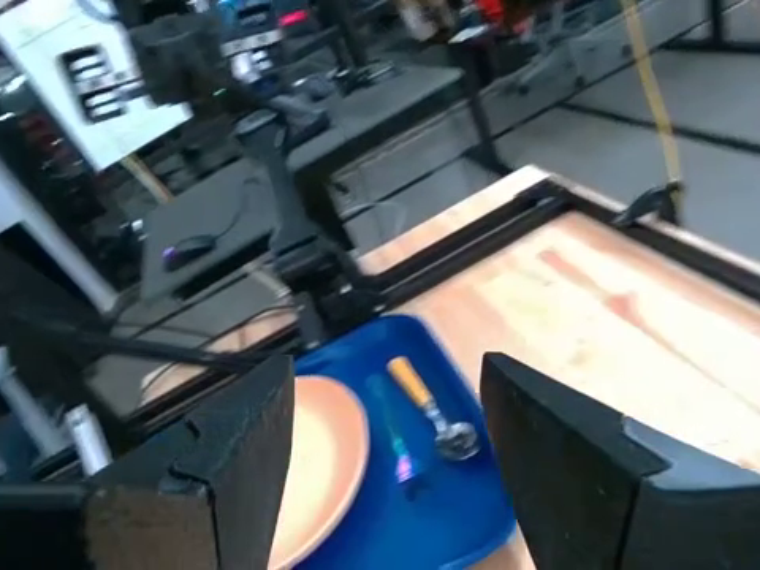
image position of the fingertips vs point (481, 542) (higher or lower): Higher
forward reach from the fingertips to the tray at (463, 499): 10.7 inches
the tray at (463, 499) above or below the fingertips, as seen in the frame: Below
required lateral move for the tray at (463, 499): Right
